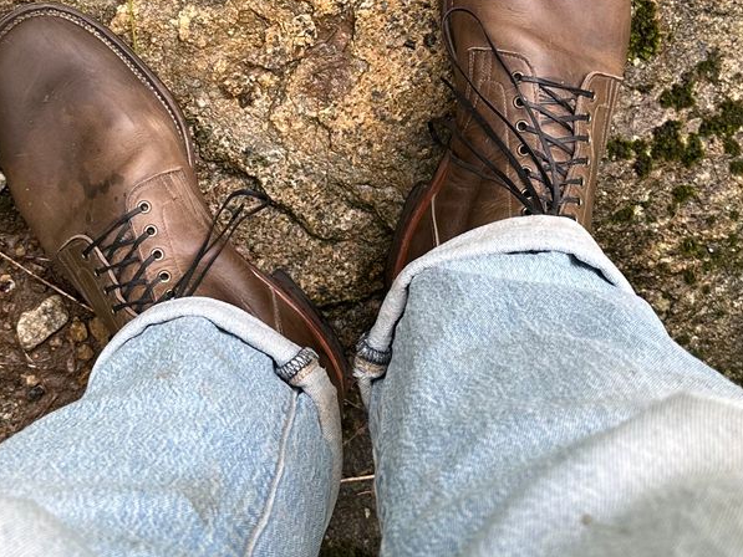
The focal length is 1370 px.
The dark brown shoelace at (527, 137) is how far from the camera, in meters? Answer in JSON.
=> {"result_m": 0.78}
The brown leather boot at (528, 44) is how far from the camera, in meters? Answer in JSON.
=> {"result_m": 0.79}
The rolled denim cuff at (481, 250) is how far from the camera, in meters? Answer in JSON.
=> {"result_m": 0.71}
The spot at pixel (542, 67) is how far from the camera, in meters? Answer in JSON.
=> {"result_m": 0.79}
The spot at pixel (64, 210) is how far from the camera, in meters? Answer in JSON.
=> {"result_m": 0.79}
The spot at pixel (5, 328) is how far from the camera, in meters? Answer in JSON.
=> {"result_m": 0.81}
